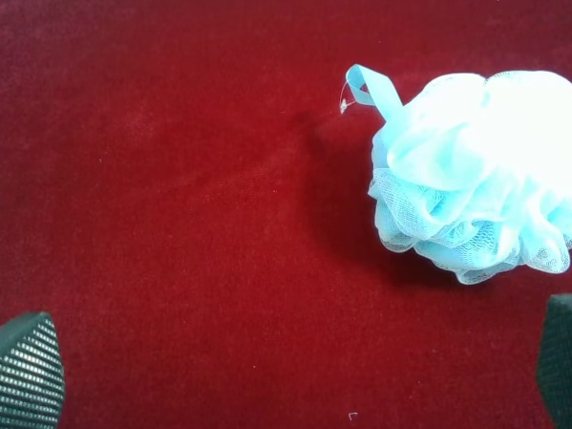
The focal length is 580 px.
[request] What's the range from the camera to point (322, 336) in millimetres? Roughly is fine.
[reply] It's about 376mm away.
[request] From this vantage point, how far off is point (290, 195) in millimetres? Roughly is fine.
[reply] I'd estimate 435mm.
[request] I'd like to know the distance between point (6, 290) and point (101, 313). Use millimetres. Roughly is fine.
[reply] Looks like 70mm.
